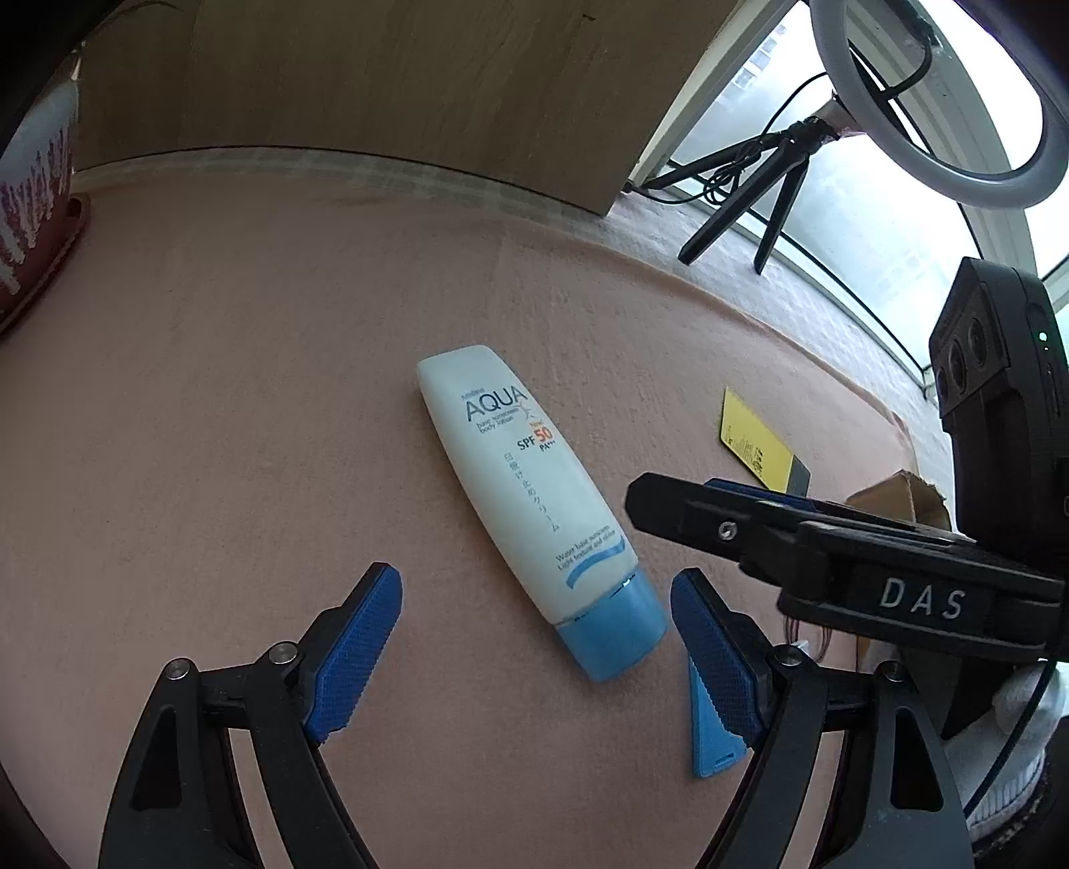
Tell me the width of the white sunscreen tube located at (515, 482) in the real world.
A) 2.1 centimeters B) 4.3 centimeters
B
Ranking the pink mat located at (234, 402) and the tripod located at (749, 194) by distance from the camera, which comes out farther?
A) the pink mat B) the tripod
B
